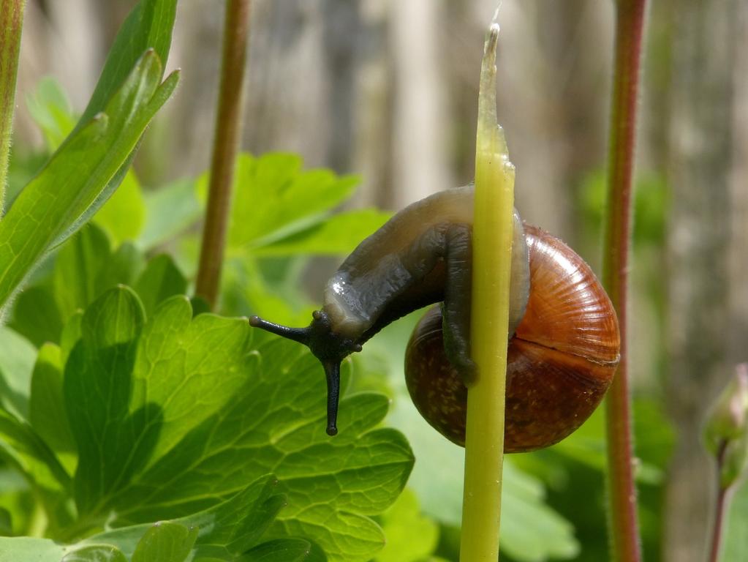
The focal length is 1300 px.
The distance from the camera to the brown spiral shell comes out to 11.6 cm.
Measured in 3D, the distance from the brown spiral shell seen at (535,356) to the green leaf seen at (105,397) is 3.9 cm.
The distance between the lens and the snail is 11.6 cm.
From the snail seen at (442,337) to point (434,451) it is 5.7 cm.
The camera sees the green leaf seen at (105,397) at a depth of 11.7 cm.
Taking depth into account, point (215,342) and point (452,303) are 2.2 cm apart.
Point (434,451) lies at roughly 17.0 cm from the camera.
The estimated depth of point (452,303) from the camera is 11.1 cm.
